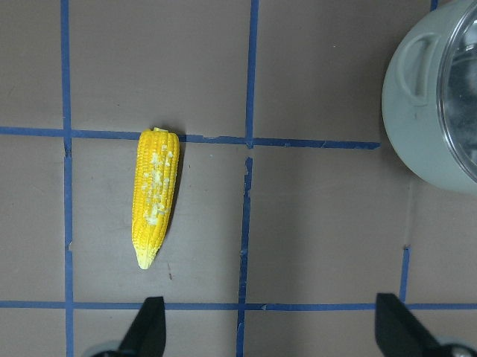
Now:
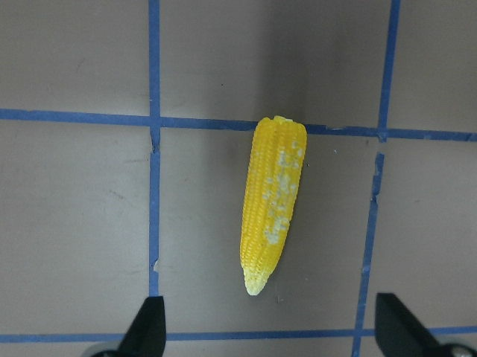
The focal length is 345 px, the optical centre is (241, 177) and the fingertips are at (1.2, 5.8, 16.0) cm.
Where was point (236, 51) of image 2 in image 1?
[128, 80]
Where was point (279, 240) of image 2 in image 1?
[157, 223]
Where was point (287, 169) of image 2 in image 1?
[159, 167]
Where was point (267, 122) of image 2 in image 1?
[145, 131]
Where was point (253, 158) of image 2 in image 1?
[137, 159]
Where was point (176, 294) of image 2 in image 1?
[85, 269]
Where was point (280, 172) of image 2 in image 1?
[153, 169]
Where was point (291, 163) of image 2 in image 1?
[161, 162]
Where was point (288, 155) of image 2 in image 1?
[158, 155]
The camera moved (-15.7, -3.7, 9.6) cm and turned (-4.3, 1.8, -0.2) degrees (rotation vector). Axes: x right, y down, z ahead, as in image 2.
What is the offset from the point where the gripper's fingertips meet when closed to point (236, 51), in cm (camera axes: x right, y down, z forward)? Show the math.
Same point in image 1: (128, 80)
Lens distortion: small
Corrected for the turn = (128, 80) rotated by (4.3, -1.8, 0.2) degrees = (113, 50)
Shift in x = 113 - 236 = -123 px
Pixels from centre = 113 - 241 = -128 px
Depth = (focal length * move right - pixels from centre * move ahead) / shift = (345 * (-15.7) - (-128) * 9.6) / (-123) = (-5416.5 - (-1228.8)) / (-123) = -4187.7 / (-123) = 34.0 cm
Right of the camera = (x - centre x) * depth / focal length = (236 - 241) * 34.0 / 345 = -0.5 cm
Down from the camera = (y - centre y) * depth / focal length = (51 - 177) * 34.0 / 345 = -12.4 cm
From the fingertips = (right, down, depth) - fingertips = (-0.5, -12.4, 34.0) - (1.2, 5.8, 16.0) = (-1.7, -18.2, 18.0) cm
Between the fingers? no
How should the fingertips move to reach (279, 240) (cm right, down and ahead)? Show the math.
Same point in image 1: (157, 223)
Lens distortion: small
Corrected for the turn = (157, 223) rotated by (4.3, -1.8, 0.2) degrees = (146, 197)
Shift in x = 146 - 279 = -133 px
Pixels from centre = 146 - 241 = -95 px
Depth = (focal length * move right - pixels from centre * move ahead) / shift = (345 * (-15.7) - (-95) * 9.6) / (-133) = (-5416.5 - (-912)) / (-133) = -4504.5 / (-133) = 33.9 cm
Right of the camera = (x - centre x) * depth / focal length = (279 - 241) * 33.9 / 345 = 3.7 cm
Down from the camera = (y - centre y) * depth / focal length = (240 - 177) * 33.9 / 345 = 6.2 cm
From the fingertips = (right, down, depth) - fingertips = (3.7, 6.2, 33.9) - (1.2, 5.8, 16.0) = (2.5, 0.4, 17.9) cm
Between the fingers? no
